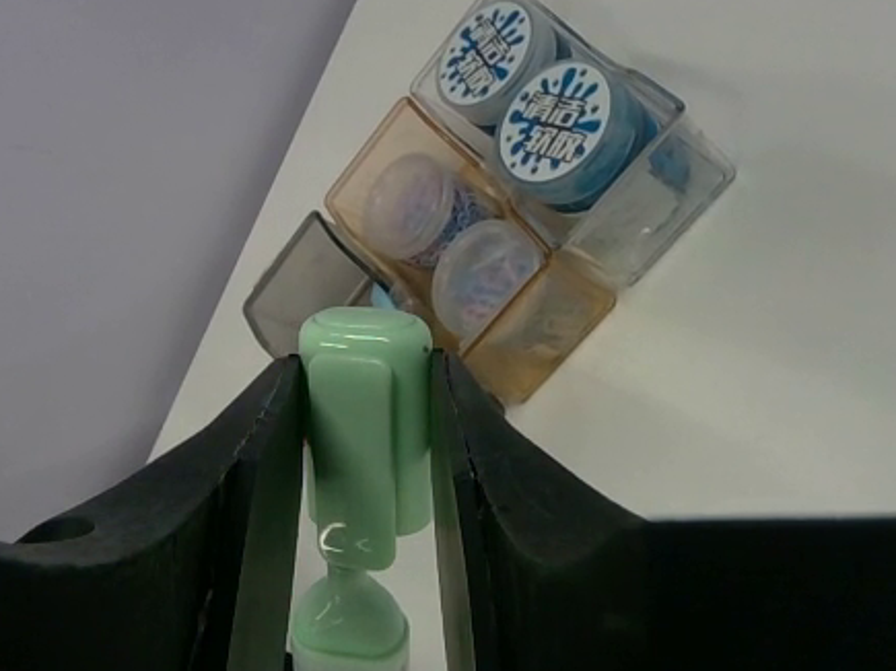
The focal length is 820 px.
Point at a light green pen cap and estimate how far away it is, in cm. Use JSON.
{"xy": [363, 352], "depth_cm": 13.9}
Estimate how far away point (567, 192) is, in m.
0.350
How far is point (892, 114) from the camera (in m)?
0.327
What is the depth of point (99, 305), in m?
0.616
